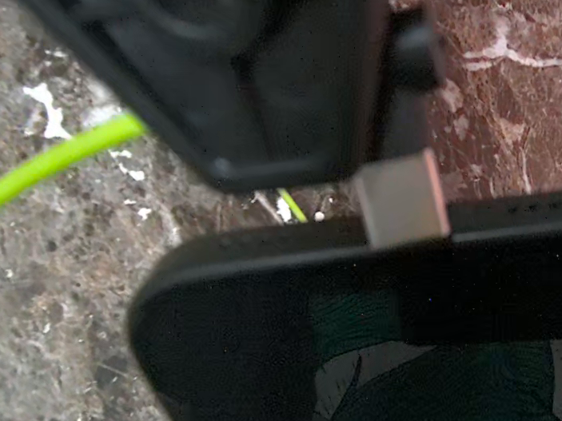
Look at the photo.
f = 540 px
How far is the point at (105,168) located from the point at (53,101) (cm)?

2.5

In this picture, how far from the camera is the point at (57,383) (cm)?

19.0

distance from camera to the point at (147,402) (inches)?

7.6

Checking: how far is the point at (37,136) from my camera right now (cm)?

20.2

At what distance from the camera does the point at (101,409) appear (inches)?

7.5

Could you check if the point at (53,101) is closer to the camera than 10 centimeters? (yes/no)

no

